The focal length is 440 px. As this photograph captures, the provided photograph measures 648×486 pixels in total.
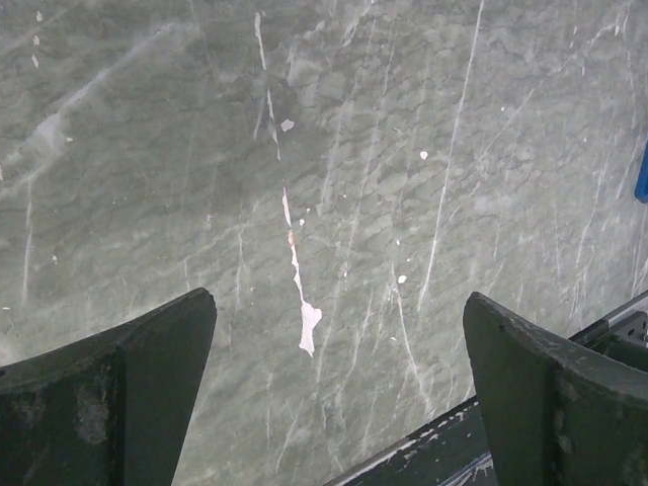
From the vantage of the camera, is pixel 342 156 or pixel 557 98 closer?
pixel 342 156

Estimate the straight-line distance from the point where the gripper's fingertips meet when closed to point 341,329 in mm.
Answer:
166

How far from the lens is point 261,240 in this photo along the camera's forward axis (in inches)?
10.65

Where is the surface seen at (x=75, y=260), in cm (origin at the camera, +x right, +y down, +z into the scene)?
(-12.2, 0.9, 22.3)

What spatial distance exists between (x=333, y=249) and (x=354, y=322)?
0.058 m

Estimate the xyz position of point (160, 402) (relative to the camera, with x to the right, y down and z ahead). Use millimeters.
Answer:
(-41, 40, 111)

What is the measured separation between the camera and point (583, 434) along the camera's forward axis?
0.068 meters

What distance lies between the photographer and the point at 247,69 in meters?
0.253

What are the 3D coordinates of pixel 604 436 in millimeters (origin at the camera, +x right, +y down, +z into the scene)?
(42, 29, 62)

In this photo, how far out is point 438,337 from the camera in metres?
0.359

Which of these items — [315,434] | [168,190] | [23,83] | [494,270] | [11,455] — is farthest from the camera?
[494,270]

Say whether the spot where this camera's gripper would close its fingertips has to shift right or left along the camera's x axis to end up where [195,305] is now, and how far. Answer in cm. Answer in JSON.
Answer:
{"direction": "left", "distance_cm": 4.3}

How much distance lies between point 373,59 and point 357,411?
25.3 centimetres

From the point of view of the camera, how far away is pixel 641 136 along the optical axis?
48.7 cm

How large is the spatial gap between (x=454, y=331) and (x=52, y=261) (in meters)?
0.292

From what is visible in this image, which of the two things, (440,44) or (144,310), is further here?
(440,44)

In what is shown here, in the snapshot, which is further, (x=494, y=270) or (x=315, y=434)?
(x=494, y=270)

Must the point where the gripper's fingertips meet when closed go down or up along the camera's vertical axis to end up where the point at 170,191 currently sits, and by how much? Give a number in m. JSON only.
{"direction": "up", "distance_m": 0.046}

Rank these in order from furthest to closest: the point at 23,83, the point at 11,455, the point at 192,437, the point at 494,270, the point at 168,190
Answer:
the point at 494,270
the point at 192,437
the point at 168,190
the point at 23,83
the point at 11,455

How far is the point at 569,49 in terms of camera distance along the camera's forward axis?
15.66 inches

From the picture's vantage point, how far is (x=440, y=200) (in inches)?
13.38

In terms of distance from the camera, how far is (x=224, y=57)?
0.245 meters

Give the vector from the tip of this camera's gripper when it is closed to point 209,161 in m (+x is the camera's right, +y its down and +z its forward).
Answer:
(-0.068, -0.064, 0.100)

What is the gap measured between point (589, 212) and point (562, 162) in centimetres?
7.8

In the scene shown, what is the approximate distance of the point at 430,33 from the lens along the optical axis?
1.031ft

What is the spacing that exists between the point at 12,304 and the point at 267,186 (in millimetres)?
140

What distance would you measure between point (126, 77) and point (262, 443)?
232mm
